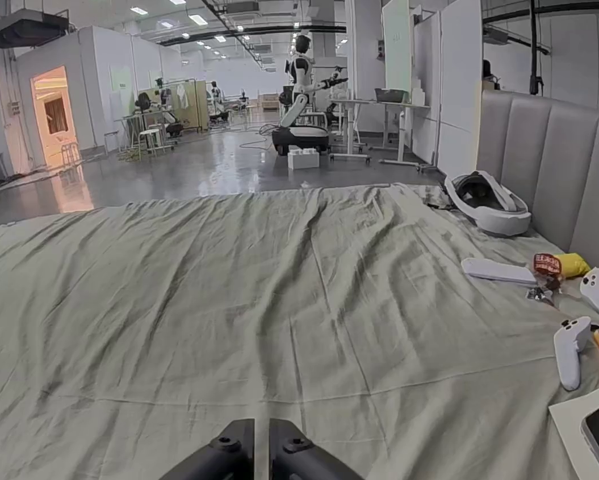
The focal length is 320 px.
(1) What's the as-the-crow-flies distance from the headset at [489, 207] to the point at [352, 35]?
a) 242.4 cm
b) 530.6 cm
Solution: b
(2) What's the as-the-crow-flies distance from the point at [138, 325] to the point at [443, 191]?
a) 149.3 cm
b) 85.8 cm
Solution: b
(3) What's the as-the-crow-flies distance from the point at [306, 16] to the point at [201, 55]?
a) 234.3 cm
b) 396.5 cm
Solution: a
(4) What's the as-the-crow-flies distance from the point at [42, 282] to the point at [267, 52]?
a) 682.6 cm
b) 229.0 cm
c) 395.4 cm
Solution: a
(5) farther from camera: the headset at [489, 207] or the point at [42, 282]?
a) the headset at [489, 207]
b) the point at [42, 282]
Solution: a
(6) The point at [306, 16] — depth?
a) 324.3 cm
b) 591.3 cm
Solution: b
